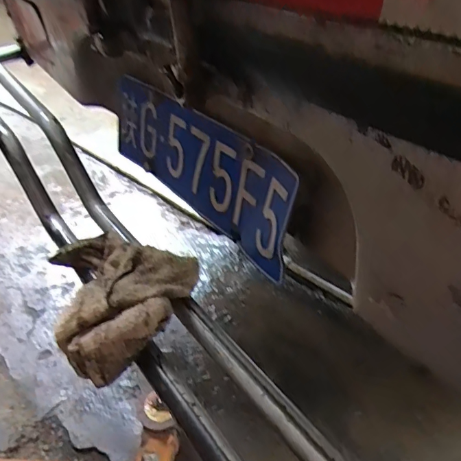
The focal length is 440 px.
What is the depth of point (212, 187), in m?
0.591
